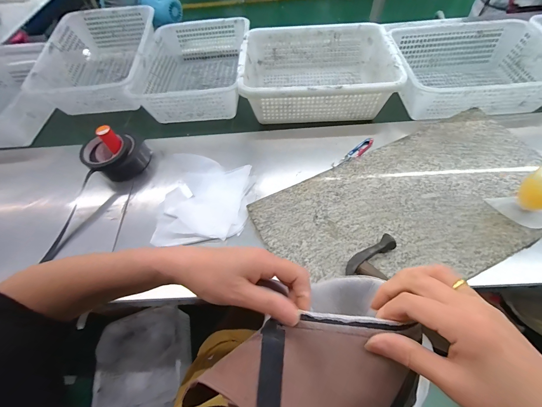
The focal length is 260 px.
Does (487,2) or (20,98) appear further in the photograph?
(487,2)

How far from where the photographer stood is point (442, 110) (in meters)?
0.650

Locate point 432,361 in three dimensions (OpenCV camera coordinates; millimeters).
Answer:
(105, 103, 170)

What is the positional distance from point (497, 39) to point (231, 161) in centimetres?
86.2

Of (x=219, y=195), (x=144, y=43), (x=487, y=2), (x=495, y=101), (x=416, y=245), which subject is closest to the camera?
(x=416, y=245)

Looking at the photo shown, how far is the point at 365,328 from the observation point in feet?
0.655

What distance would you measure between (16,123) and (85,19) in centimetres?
44.8

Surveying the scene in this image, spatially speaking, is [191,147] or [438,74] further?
[438,74]

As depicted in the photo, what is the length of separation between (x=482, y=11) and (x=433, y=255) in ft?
4.259

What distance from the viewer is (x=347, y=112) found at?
66.9 cm

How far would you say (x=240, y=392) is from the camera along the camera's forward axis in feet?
0.600

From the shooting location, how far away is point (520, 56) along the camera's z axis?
29.05 inches

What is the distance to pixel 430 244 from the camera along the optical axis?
466 mm

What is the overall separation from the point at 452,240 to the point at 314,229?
24.7 cm

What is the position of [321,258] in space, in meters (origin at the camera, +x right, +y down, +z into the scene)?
(0.090, 0.099, 0.465)

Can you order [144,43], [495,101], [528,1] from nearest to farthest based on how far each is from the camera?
[495,101] < [144,43] < [528,1]

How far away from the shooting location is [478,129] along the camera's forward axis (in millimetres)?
593

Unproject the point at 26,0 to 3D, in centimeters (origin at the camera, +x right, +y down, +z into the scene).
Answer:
(-126.6, -105.0, 135.0)

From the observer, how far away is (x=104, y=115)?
0.778 m

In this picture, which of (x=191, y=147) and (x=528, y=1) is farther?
(x=528, y=1)

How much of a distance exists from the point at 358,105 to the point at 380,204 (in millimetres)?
280

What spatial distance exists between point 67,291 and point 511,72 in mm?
1117

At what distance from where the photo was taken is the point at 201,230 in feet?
1.694
